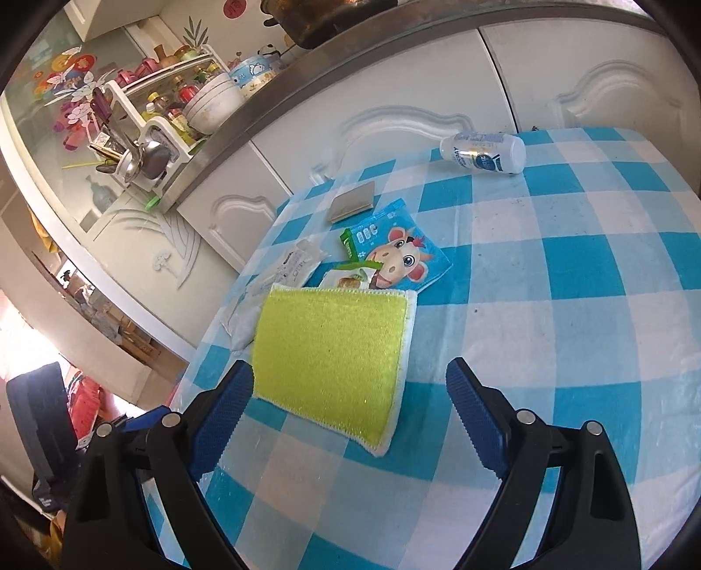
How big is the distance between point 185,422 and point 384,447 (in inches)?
4.12

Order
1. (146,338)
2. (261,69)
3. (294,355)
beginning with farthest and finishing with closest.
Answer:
1. (146,338)
2. (261,69)
3. (294,355)

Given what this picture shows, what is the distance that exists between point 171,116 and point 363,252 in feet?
2.102

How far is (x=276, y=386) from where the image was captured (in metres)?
0.174

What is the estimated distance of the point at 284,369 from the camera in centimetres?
17.1

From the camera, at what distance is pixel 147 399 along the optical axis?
1.710 metres

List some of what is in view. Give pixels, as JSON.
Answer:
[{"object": "green-and-white torn wrapper", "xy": [350, 258]}]

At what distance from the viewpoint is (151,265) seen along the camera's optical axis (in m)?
0.648

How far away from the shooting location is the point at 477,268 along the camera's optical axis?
0.178 meters

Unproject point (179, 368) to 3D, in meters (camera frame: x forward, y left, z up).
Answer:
(1.684, 1.318, -0.596)

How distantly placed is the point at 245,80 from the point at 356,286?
0.601m

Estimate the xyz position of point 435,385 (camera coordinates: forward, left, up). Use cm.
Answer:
(14.2, -4.7, -5.5)

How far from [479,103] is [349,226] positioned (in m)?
0.245

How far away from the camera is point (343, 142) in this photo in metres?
0.377

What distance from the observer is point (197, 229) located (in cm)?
68.9

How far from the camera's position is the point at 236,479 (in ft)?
0.518

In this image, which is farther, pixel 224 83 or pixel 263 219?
pixel 263 219

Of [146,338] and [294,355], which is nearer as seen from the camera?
[294,355]
